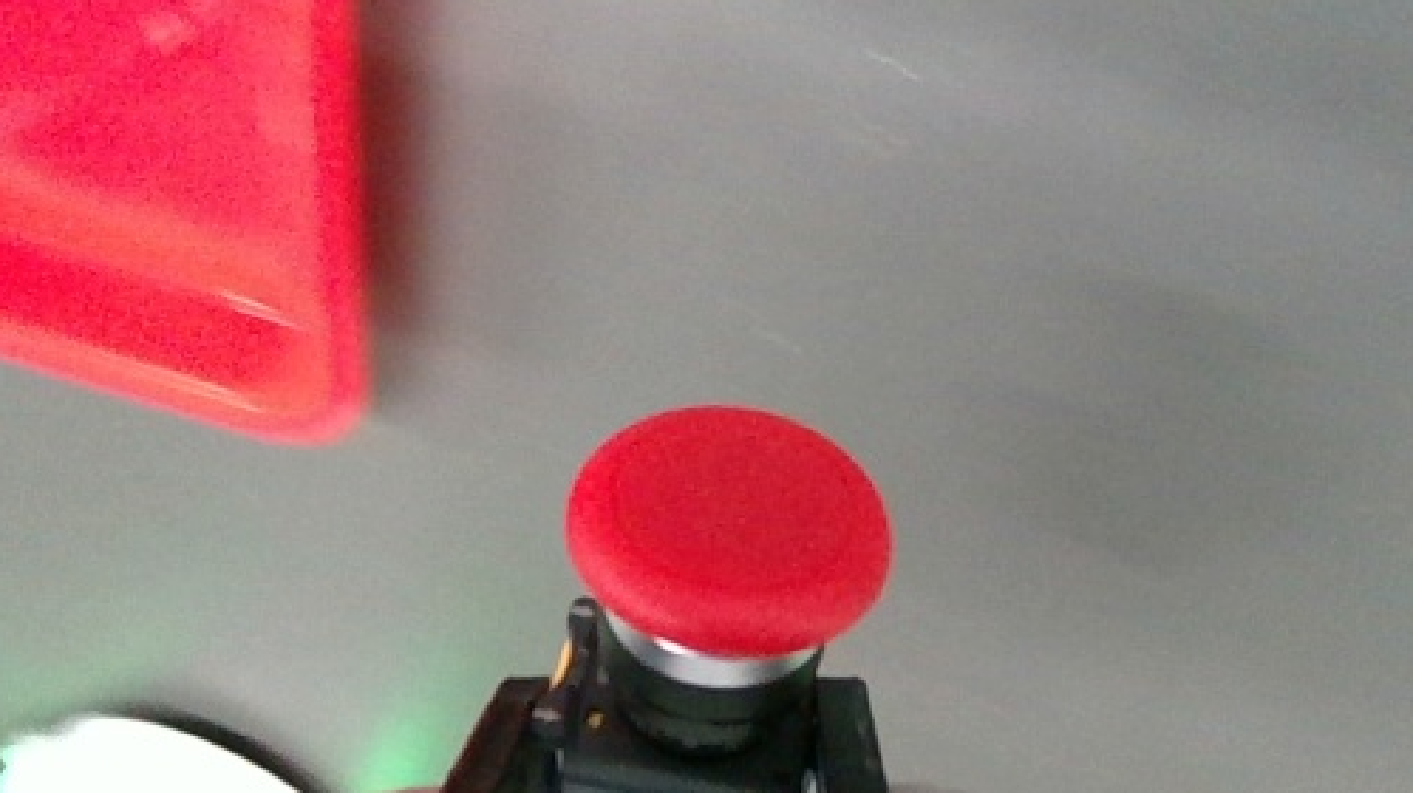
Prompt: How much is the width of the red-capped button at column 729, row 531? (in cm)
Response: 3.8

